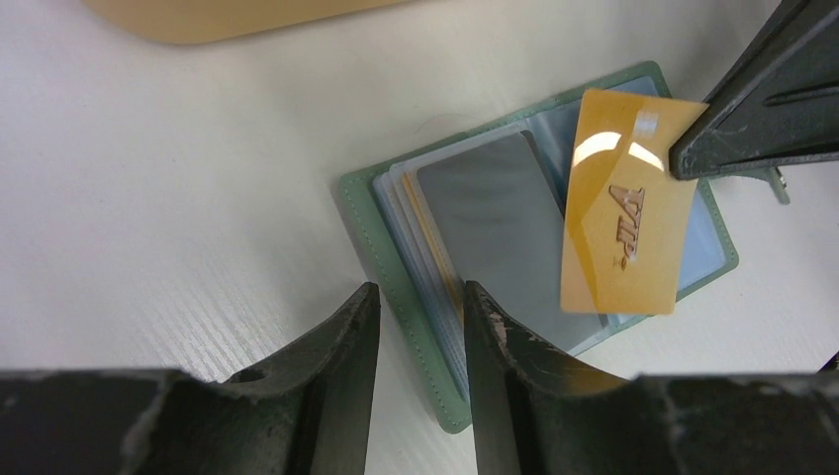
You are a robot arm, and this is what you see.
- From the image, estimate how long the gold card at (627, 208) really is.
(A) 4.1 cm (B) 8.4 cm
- B
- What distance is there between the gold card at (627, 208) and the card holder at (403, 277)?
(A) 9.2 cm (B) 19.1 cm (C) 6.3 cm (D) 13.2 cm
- A
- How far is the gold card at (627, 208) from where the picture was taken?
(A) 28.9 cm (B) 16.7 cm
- B
